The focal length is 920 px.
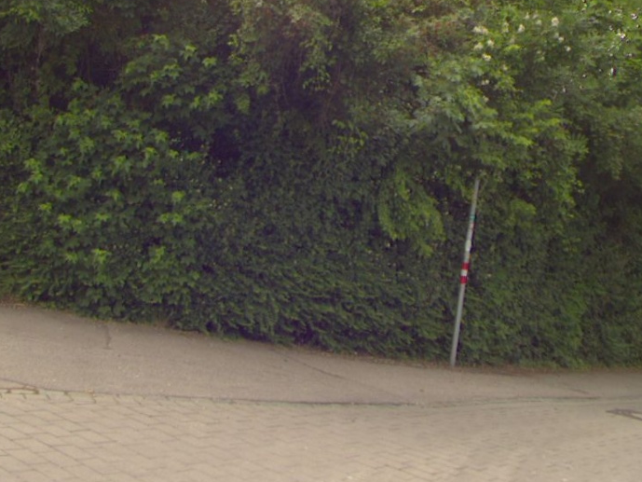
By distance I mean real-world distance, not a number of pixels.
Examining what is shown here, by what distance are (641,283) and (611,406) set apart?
5.93 metres

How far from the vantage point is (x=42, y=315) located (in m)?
9.33

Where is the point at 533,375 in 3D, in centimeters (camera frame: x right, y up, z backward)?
(304, -184, -1354)

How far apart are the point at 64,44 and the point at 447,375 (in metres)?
5.84

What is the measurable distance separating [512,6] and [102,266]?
702 cm

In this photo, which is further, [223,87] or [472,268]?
[472,268]

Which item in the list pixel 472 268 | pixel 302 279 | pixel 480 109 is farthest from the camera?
pixel 472 268

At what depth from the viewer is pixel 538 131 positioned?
11.8 metres

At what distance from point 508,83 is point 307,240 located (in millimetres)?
3497

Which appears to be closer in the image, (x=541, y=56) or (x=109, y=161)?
(x=109, y=161)

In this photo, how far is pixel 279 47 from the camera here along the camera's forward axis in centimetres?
924

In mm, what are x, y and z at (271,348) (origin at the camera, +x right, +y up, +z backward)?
(-555, -1131, -10223)

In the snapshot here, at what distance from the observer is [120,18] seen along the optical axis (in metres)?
9.49

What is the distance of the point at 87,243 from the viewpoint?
31.0ft

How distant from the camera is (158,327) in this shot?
9.80 metres

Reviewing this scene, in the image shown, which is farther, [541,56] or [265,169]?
[541,56]

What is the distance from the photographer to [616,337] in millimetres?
16809

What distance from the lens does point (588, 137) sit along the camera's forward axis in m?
13.9

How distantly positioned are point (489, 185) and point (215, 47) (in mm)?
4438

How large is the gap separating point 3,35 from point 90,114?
1249 mm

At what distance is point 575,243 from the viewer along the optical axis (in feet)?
47.9

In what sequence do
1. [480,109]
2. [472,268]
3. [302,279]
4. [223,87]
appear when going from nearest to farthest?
[223,87], [302,279], [480,109], [472,268]

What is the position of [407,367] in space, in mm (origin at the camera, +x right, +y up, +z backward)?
(1015, -1436, -11104)
